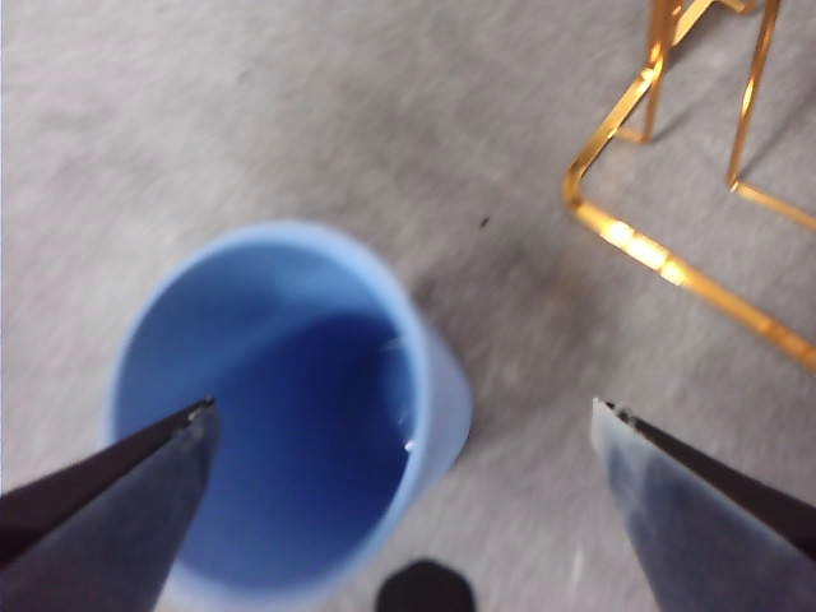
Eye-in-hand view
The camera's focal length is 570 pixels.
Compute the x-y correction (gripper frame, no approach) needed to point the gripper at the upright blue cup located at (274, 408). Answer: left: 4.7 cm; down: 2.9 cm
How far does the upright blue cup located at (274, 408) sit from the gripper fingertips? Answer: 7.4 cm
